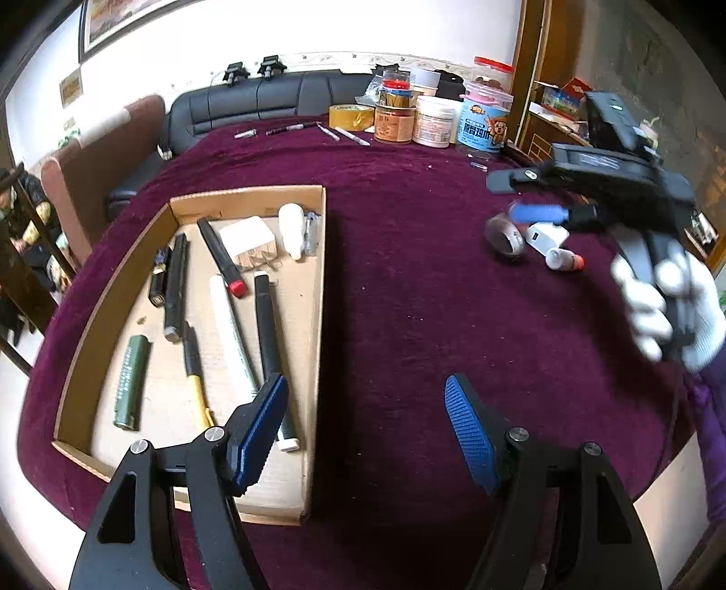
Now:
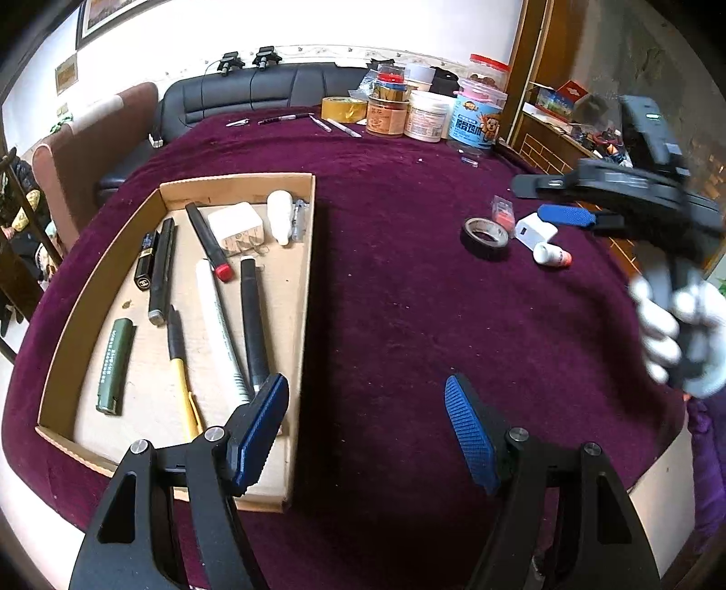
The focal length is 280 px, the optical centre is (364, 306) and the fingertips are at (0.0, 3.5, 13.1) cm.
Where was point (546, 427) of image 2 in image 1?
[556, 432]
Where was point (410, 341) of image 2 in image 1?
[423, 353]
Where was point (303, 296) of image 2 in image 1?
[318, 310]
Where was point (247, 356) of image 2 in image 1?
[263, 371]
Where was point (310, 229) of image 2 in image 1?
[323, 242]
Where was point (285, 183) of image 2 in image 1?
[296, 196]
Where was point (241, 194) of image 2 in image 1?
[251, 207]
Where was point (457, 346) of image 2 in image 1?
[467, 353]
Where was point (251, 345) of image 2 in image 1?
[266, 361]
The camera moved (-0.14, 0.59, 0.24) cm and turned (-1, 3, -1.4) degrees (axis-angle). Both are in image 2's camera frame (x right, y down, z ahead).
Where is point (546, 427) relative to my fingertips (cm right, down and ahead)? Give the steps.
In image 1: (556, 432)
Lens distortion: too large to triangulate
Depth ≈ 16.9 cm
Right of the camera ≈ 14.2 cm
Down from the camera ≈ 9.4 cm
Offset = (right, down, depth) − fingertips = (14.2, 9.4, 16.9) − (0.0, 3.5, 13.1) = (14.2, 5.9, 3.8) cm
If I closed now, would that point be between the fingertips? no
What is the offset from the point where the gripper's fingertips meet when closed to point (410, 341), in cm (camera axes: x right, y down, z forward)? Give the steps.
In image 1: (423, 353)
Lens distortion: small
With the camera's turn undone = (423, 353) rotated by (1, -3, 1.4) degrees = (407, 349)
Parallax in y = 349 − 341 = 8 px, too small to triangulate
Depth ≈ 20.6 cm
Right of the camera = (x − centre x) × depth / focal length = (410 − 364) × 20.6 / 280 = 3.4 cm
Down from the camera = (y − centre y) × depth / focal length = (341 − 306) × 20.6 / 280 = 2.6 cm
Offset = (right, down, depth) − fingertips = (3.4, 2.6, 20.6) − (0.0, 3.5, 13.1) = (3.4, -0.9, 7.5) cm
If I closed now, would that point be between the fingertips? no
